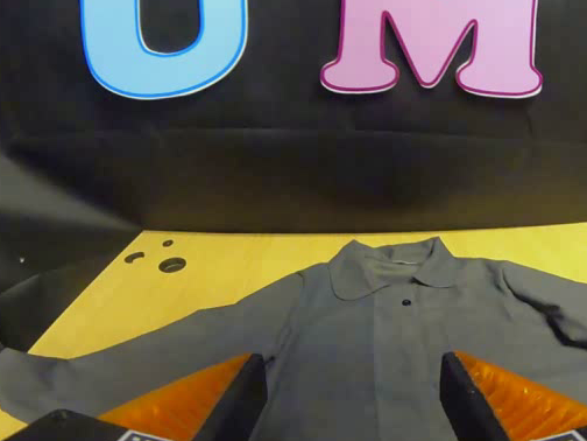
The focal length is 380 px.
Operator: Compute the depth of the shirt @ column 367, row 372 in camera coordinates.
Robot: ~43.5 cm
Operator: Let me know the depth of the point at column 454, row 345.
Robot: ~45.0 cm
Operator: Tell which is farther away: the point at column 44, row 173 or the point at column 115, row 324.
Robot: the point at column 44, row 173
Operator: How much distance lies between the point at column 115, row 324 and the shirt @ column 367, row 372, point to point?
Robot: ~40.4 cm
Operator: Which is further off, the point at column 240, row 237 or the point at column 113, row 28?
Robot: the point at column 240, row 237
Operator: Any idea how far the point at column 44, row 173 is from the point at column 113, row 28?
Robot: ~40.8 cm
